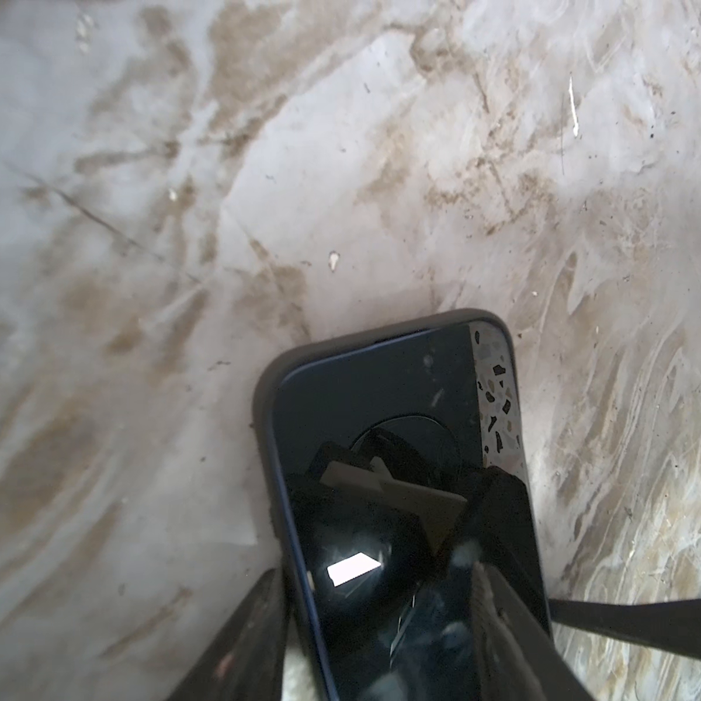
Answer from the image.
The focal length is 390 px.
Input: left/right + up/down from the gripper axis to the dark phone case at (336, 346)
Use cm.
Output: left 0.9, up 4.9
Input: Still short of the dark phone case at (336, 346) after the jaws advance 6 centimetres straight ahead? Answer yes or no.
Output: no
